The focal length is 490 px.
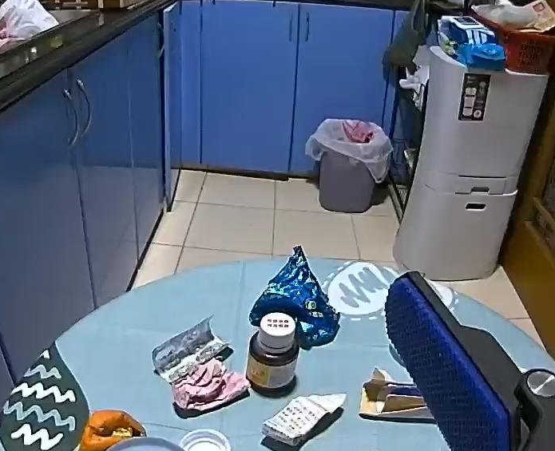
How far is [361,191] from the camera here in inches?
73.31

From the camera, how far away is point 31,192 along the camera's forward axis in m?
0.694

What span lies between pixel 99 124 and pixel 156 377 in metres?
0.695

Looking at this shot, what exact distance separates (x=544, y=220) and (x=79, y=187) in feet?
4.326

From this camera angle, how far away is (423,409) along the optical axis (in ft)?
1.334

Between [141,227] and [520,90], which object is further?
[141,227]

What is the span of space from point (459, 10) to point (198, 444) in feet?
4.950

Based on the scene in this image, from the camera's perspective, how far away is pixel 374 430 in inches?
16.00

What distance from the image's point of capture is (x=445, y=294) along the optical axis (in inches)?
22.44

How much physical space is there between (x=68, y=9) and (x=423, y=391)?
1.258 metres

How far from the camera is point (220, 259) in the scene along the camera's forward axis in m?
1.597

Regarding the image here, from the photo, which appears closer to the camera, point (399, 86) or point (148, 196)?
point (148, 196)

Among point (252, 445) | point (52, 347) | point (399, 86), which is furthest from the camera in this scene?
point (399, 86)

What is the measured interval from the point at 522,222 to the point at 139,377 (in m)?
1.442

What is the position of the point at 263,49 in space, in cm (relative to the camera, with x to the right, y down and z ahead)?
(-4.0, -66.6, 179.2)

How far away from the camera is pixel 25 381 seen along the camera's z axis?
399mm

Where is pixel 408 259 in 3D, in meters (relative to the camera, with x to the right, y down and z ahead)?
(0.434, 0.121, 1.593)

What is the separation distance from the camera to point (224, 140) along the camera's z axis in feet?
6.577

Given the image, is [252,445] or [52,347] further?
[52,347]

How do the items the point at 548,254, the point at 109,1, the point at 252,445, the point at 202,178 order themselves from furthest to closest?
1. the point at 202,178
2. the point at 548,254
3. the point at 109,1
4. the point at 252,445

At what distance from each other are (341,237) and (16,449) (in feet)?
4.905

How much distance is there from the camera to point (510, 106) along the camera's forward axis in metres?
1.263

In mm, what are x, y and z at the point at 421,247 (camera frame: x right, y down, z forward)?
(464, 78, 1544)
